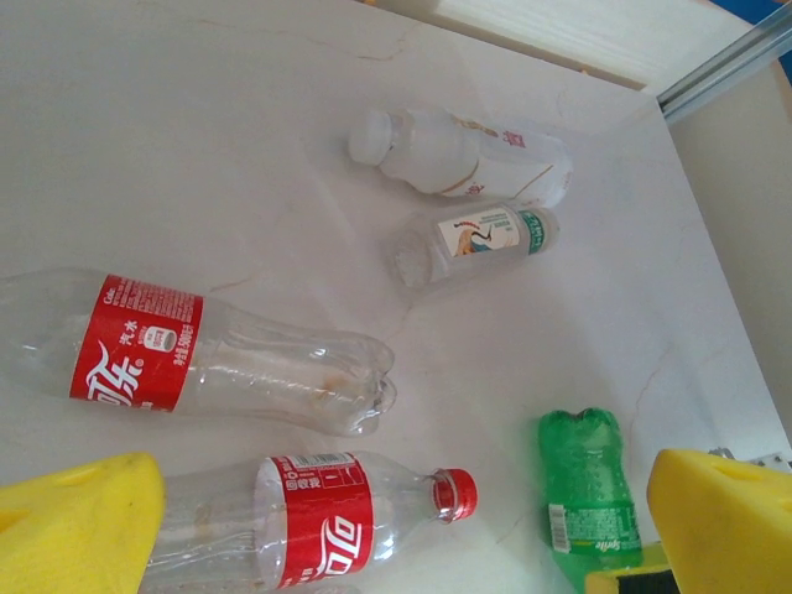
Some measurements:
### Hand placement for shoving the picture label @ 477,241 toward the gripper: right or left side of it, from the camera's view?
right

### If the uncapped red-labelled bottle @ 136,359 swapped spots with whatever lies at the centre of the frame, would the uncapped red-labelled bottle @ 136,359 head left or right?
right

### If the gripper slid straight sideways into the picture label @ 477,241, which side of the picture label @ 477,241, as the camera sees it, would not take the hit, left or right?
right

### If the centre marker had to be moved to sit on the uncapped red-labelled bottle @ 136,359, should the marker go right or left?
left

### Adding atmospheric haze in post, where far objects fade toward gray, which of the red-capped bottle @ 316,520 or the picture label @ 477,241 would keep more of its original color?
the red-capped bottle

